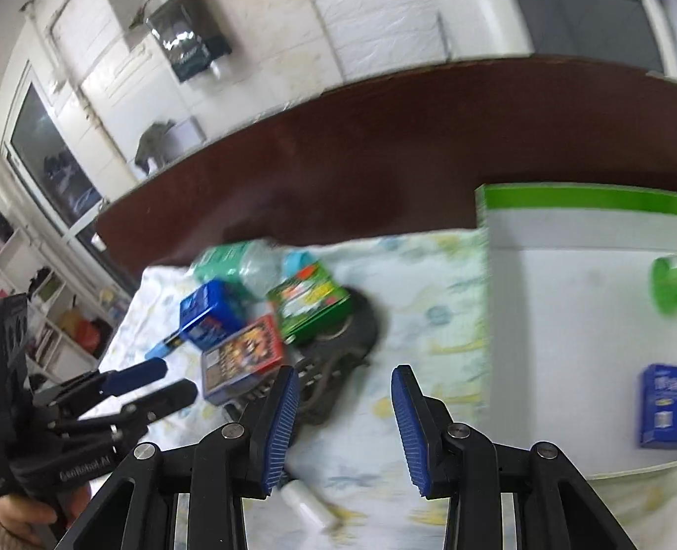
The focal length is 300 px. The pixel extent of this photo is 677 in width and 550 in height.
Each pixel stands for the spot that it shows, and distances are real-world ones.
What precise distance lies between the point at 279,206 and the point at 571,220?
0.267m

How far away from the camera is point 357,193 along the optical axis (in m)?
0.258

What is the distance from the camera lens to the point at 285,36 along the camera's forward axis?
0.552m

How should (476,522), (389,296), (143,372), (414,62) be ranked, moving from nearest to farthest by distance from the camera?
(476,522), (143,372), (389,296), (414,62)

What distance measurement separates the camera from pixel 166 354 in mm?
321

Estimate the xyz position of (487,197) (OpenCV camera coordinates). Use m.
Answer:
(0.115, -0.062, 0.213)

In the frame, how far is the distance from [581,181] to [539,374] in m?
0.160

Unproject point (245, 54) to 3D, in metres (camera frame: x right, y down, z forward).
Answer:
(-0.236, -0.559, 0.594)

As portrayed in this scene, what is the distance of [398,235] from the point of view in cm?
27.8

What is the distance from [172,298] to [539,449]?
1.523 feet

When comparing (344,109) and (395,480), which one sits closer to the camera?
(395,480)

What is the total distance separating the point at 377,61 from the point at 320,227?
1.762ft

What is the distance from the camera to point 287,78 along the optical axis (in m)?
0.637

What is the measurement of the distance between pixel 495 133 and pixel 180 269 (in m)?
0.408

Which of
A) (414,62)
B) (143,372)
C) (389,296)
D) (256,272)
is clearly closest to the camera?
(143,372)

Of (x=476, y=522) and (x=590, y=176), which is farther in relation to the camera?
(x=590, y=176)

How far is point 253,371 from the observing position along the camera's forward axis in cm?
23.6

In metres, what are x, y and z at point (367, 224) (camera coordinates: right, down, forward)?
(0.026, -0.047, 0.279)

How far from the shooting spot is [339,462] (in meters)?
0.175

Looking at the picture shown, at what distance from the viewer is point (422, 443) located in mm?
69

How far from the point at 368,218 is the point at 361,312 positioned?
0.296ft

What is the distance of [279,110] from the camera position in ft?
0.716

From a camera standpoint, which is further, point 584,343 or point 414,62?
point 414,62
